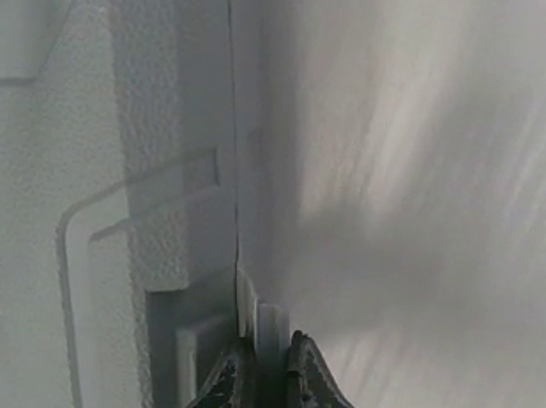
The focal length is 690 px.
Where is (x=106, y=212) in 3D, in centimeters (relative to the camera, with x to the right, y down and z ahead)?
(-3.1, 0.2, 12.9)

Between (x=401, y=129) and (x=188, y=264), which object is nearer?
(x=188, y=264)

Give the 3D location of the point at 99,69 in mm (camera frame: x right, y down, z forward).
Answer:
(-30, -23, 123)

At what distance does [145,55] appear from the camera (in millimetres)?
123

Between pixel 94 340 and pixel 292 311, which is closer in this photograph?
pixel 94 340

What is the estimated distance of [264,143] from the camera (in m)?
0.164

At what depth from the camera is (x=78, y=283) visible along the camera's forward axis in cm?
13.6

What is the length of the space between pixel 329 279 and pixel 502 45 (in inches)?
2.60

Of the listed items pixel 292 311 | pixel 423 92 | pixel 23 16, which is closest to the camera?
pixel 23 16

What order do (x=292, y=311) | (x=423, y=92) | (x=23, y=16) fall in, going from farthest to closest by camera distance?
(x=292, y=311)
(x=423, y=92)
(x=23, y=16)

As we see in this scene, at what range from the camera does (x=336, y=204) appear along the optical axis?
0.163 m

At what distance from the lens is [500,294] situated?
0.154 m

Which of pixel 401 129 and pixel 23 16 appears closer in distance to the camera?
pixel 23 16

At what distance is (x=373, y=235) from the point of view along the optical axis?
0.530 ft

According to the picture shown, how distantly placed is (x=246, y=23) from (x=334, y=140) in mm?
32

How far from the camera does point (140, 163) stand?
0.126m

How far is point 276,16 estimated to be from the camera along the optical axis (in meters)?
0.159

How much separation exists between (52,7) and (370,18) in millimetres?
66

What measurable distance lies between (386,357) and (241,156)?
61 mm

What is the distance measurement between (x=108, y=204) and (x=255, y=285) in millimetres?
53

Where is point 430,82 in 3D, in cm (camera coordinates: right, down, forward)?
(3.4, -2.6, 15.0)

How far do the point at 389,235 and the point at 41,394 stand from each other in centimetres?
8.5

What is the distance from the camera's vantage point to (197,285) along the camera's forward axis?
13.8 centimetres
